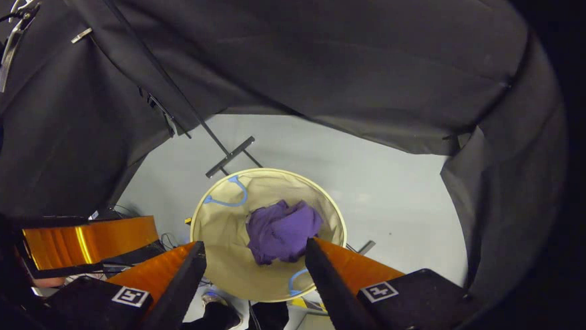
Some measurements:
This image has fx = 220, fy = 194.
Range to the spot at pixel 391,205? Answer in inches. 32.1 inches
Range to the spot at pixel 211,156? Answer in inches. 40.8 inches
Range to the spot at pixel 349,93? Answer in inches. 31.1 inches
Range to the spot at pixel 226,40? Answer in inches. 24.4 inches
